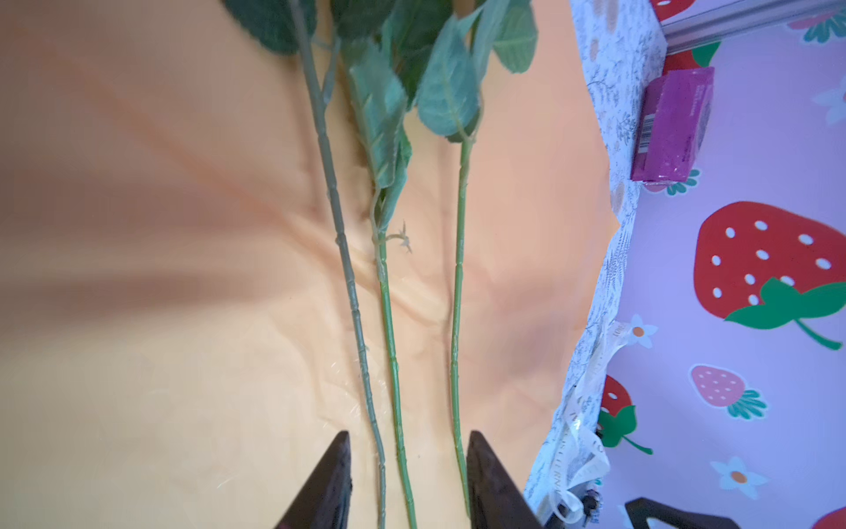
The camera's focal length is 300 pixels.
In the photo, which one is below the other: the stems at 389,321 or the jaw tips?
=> The jaw tips.
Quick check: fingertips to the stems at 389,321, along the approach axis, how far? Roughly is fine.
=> 0.08 m.
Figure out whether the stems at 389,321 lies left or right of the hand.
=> Left.
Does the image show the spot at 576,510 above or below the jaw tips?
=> Below.
